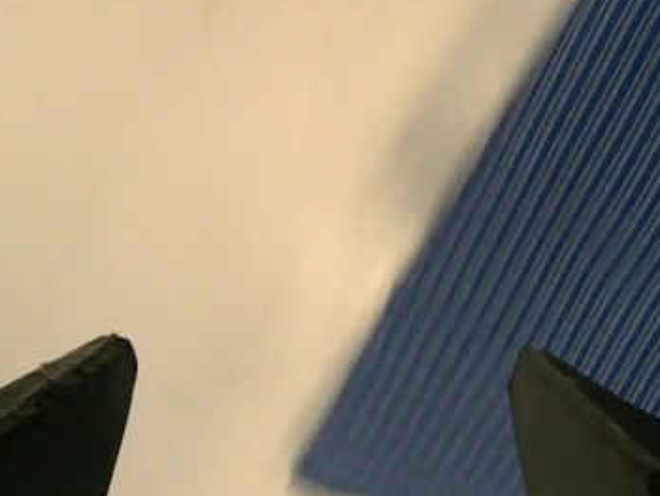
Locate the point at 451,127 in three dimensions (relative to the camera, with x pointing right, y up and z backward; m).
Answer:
(0.047, 0.047, -0.289)

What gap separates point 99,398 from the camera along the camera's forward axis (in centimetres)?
13.2

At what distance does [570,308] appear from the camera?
0.28 m

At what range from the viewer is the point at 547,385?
0.12 m

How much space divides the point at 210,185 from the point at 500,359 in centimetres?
14.3

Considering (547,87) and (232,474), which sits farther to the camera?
(232,474)

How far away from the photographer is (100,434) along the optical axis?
0.13 meters

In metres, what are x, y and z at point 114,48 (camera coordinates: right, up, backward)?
(-0.093, 0.086, -0.326)

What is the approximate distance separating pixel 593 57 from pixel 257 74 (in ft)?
0.43

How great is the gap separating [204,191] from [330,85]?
0.240 ft

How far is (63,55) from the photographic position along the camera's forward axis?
13.17 inches

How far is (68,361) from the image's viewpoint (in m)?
0.13

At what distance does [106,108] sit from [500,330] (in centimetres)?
19.6

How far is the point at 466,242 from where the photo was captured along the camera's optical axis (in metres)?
0.29

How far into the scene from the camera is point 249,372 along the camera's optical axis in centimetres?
33.7

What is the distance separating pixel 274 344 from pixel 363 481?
0.243 ft

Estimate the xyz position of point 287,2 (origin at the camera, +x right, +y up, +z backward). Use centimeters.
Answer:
(-1.7, 9.8, -30.0)

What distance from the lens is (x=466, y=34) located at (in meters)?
0.28

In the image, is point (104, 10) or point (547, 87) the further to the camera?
point (104, 10)

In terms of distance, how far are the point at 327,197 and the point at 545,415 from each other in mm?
198

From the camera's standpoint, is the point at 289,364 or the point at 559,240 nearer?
the point at 559,240
